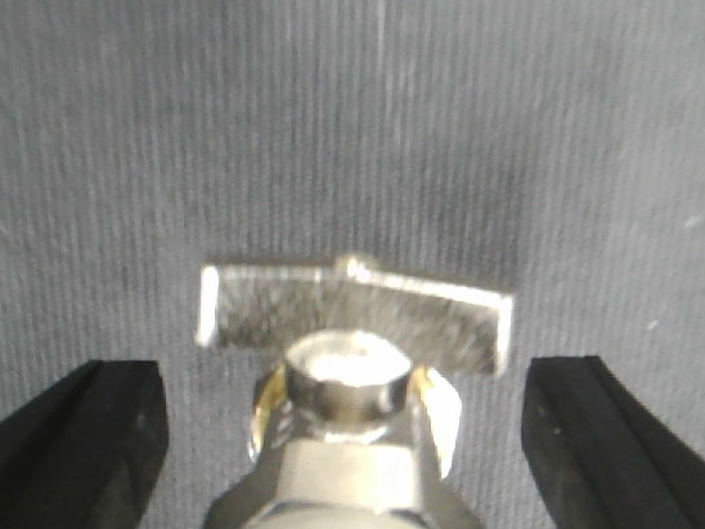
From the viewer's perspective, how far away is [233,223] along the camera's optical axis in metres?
0.122

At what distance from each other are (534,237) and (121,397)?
0.078m

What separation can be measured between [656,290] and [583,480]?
2.27 inches

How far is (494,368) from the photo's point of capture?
12.3 centimetres

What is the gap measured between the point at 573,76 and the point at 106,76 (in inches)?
3.34

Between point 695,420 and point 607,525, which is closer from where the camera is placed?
point 607,525

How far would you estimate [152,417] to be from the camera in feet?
0.329

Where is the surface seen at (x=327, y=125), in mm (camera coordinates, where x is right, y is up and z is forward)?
(-5, 26, 116)

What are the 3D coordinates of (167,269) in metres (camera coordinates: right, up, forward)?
(-0.037, -0.001, 0.126)

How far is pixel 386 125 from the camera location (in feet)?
0.381

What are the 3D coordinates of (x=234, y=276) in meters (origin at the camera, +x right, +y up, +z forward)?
(-0.022, -0.002, 0.121)

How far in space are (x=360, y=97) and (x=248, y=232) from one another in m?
0.034

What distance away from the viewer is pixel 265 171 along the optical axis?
11.9 centimetres

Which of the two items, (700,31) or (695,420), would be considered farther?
(695,420)

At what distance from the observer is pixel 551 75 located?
113 mm

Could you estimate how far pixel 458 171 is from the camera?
4.68 inches

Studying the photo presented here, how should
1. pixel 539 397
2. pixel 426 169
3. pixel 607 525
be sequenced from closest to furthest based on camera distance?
pixel 607 525
pixel 539 397
pixel 426 169

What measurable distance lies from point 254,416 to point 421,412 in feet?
0.116

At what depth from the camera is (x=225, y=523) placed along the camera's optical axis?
8.6cm

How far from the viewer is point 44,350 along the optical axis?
13.2cm

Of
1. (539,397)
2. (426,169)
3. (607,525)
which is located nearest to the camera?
(607,525)

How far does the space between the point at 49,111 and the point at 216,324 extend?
5.1cm

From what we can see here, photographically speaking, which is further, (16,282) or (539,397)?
(16,282)
